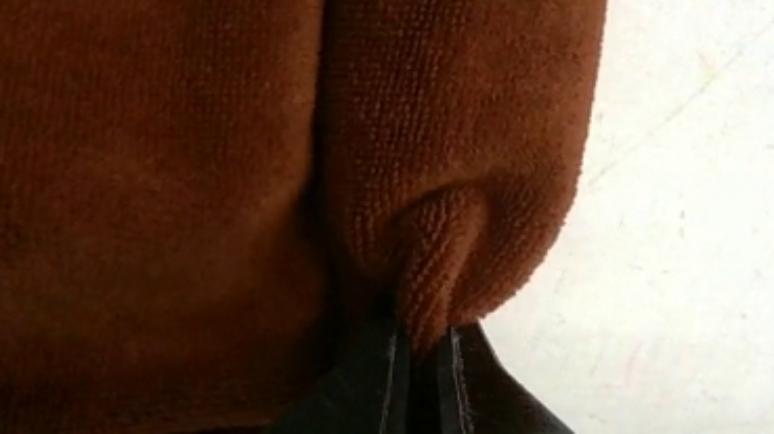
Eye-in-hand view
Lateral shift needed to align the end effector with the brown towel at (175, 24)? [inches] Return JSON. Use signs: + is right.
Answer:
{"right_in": -1.4}
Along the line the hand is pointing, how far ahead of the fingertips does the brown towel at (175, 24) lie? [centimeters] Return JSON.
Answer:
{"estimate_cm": 1.8}
